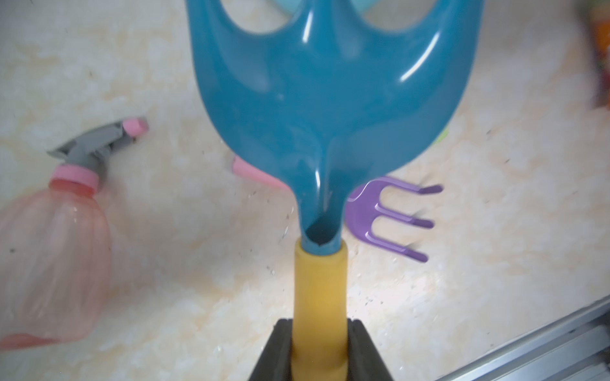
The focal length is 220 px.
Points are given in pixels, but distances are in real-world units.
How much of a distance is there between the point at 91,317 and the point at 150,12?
289 mm

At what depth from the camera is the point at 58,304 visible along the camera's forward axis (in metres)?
0.160

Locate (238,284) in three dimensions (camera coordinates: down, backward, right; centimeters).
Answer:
(8.9, -21.6, -6.6)

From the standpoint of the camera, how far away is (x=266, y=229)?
0.734 feet

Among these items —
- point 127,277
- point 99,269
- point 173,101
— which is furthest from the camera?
point 173,101

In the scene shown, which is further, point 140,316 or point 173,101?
point 173,101

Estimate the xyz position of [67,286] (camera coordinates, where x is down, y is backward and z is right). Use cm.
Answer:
(6.8, -16.6, -17.9)

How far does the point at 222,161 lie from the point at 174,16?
0.161m

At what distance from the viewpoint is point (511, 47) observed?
0.843 ft

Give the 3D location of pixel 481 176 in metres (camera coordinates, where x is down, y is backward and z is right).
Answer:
(-0.015, -0.236, 0.197)

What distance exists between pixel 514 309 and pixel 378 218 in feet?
0.567

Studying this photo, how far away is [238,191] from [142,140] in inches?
4.38

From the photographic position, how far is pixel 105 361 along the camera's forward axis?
205 mm

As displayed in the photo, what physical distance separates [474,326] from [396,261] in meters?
0.104

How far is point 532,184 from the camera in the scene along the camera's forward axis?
0.236 metres

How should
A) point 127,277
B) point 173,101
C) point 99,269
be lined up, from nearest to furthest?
point 99,269 → point 127,277 → point 173,101

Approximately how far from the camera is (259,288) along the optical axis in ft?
0.709

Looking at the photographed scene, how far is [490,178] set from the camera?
0.236 meters

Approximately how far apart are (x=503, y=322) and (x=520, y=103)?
0.760 feet

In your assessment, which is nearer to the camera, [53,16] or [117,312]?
[117,312]

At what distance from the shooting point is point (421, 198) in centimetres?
23.1

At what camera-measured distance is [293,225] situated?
0.737ft
